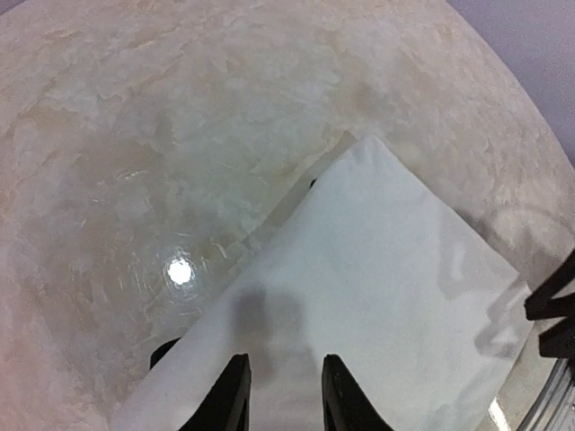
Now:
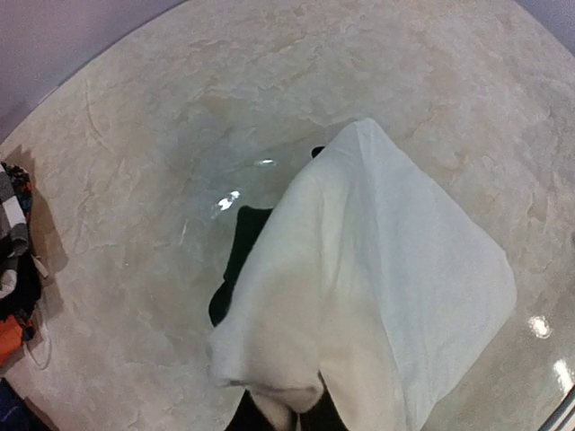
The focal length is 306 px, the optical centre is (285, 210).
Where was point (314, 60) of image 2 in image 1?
[177, 61]
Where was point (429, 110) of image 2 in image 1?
[322, 137]
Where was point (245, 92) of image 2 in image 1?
[81, 102]
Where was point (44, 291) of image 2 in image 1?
out of view
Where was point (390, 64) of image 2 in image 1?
[279, 70]
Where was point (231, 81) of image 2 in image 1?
[70, 86]
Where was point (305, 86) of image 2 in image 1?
[154, 96]
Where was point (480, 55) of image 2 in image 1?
[407, 68]
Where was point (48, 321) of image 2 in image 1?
out of view
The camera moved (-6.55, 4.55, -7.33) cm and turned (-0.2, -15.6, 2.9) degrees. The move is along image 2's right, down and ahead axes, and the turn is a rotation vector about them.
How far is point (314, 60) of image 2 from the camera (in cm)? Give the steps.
Match in image 1: (177, 61)
Lens distortion: too large to triangulate
Estimated depth ≈ 31.2 cm
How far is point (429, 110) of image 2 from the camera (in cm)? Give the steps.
Match in image 1: (322, 137)
Lens distortion: too large to triangulate
Estimated depth ≈ 28.6 cm
